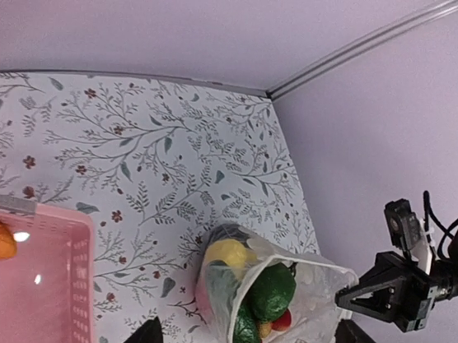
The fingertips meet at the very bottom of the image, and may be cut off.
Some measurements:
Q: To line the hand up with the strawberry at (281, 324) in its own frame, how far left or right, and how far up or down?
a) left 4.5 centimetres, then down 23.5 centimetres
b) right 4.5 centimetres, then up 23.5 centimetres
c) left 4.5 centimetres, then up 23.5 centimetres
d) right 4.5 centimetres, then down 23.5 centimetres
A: d
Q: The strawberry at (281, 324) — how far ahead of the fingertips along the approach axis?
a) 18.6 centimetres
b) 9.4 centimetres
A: a
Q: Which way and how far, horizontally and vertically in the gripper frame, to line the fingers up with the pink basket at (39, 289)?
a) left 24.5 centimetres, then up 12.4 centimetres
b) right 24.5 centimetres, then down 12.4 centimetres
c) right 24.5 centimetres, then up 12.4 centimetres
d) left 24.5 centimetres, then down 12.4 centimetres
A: d
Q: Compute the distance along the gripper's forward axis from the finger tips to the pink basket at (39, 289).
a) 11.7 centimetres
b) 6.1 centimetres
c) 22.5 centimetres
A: a
